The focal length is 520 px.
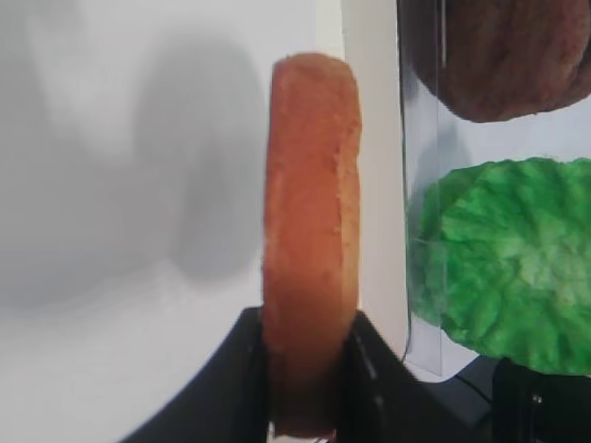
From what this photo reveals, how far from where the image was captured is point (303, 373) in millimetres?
97

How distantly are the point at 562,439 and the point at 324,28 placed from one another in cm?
37.3

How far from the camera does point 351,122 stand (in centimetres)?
9.7

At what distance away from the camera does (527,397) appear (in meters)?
0.424

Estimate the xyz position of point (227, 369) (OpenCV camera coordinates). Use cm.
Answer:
(-1.1, 2.5, 8.9)

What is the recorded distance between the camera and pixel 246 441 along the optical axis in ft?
0.261

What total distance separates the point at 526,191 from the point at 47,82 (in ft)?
0.681

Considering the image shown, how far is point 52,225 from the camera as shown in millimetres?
168

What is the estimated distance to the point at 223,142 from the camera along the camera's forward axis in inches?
7.86

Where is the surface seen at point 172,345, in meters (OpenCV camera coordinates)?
(-0.048, 0.048, 0.207)

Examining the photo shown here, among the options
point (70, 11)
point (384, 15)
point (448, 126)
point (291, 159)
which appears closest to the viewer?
point (291, 159)

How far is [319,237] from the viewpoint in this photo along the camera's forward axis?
0.293 feet

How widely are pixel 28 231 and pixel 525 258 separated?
8.63 inches

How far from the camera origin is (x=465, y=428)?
0.072m

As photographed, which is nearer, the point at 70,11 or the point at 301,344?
the point at 301,344

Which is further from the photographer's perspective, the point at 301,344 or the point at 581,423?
the point at 581,423

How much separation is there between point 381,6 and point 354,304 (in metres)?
0.159

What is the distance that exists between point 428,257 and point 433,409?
0.663ft

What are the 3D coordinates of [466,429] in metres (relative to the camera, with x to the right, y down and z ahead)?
(0.023, 0.028, 0.072)

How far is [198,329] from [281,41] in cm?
11.9

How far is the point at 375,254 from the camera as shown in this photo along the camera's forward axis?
0.859ft

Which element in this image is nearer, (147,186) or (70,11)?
(70,11)

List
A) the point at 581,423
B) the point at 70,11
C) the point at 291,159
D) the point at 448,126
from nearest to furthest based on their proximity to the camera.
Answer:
the point at 291,159 < the point at 70,11 < the point at 448,126 < the point at 581,423
